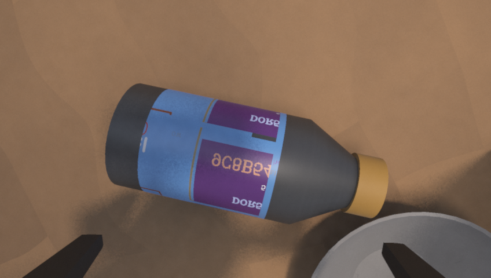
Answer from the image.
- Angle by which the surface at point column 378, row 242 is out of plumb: 56°
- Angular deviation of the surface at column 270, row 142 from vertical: 57°
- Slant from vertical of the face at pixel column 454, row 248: 52°
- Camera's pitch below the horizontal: 81°
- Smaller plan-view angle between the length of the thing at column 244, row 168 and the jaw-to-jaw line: 10°
